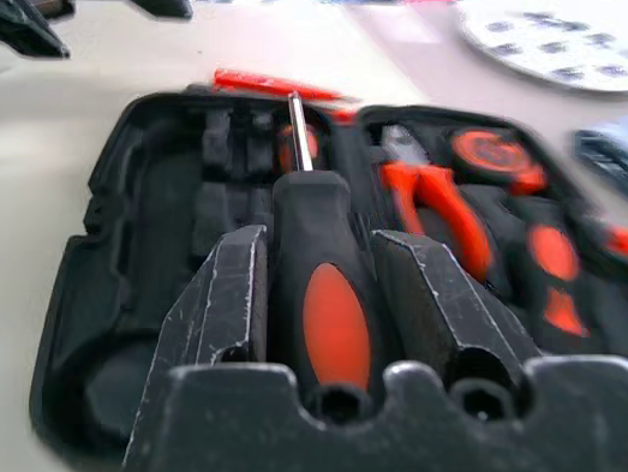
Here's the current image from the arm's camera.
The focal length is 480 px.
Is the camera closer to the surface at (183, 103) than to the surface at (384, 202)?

no

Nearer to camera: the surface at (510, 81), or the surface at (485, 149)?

the surface at (485, 149)

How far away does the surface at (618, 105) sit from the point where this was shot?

48.8 cm

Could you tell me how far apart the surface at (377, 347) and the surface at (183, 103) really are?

28.7 cm

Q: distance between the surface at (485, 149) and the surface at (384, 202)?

10.4 cm

